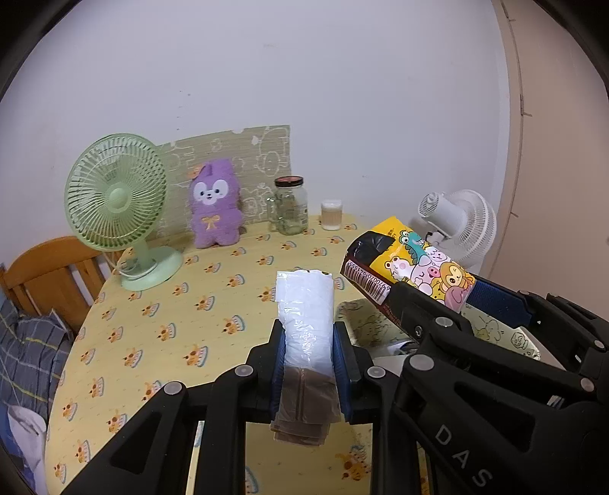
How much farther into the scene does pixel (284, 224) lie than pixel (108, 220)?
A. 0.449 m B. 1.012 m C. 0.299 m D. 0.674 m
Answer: C
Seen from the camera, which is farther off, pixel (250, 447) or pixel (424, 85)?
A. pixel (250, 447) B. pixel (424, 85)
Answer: B
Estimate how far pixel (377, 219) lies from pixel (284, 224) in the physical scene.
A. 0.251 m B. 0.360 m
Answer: B
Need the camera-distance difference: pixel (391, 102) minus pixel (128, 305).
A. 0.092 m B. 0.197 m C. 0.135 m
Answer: B
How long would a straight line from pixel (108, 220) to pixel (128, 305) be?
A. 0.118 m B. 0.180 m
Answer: B
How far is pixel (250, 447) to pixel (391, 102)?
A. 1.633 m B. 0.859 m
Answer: B
